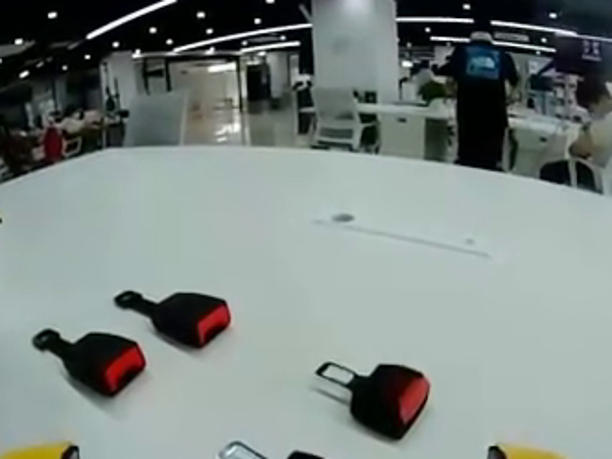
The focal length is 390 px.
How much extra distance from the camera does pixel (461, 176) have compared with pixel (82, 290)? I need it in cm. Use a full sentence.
Along the optical axis, pixel (461, 176) is offset behind pixel (82, 290) by 55.2 cm.

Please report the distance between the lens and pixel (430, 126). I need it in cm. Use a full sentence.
Seen from the camera, pixel (430, 126) lies at a depth of 335.9 cm.

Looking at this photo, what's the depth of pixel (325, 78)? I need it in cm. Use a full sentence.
From where the picture was taken, pixel (325, 78) is about 551.5 cm away.

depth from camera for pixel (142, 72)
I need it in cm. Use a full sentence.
The distance between the camera and pixel (142, 72) comes out to 643.5 cm.

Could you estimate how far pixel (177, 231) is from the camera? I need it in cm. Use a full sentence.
From the lens, pixel (177, 231) is about 65.2 cm away.

